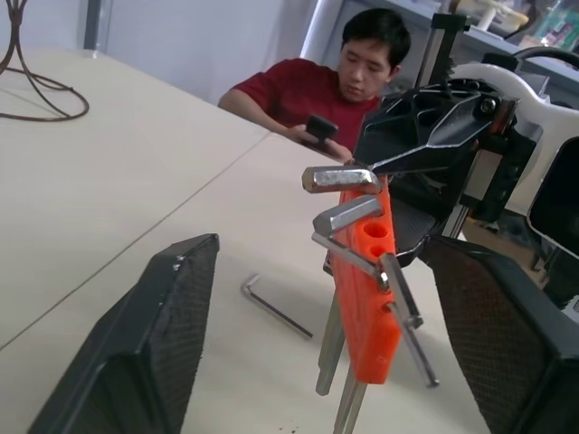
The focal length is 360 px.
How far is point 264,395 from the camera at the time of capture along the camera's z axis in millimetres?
216

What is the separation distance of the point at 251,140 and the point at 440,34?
1.575 feet

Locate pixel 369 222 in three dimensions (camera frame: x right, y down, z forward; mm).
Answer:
(20, 1, 91)

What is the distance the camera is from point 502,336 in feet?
0.218

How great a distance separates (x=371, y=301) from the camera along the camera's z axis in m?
0.083

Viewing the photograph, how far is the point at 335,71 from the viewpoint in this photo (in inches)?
39.61

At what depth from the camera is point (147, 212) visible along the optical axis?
1.065 ft

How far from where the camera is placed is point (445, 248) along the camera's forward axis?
0.087 meters

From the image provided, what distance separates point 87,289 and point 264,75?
89.9cm

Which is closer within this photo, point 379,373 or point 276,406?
point 379,373

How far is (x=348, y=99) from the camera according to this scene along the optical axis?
98.6 cm

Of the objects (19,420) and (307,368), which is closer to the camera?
(19,420)

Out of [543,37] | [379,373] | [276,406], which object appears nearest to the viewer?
[379,373]

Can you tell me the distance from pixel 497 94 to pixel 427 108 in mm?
30

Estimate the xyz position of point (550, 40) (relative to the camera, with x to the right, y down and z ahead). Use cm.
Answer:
(89.6, -61.7, 120.9)

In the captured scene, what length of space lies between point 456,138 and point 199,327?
3.83 inches

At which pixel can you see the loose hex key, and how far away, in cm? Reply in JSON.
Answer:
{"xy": [272, 309], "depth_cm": 27.8}

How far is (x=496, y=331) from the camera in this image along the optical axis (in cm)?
6.8

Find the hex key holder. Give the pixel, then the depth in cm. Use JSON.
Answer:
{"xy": [370, 297], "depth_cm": 8.4}
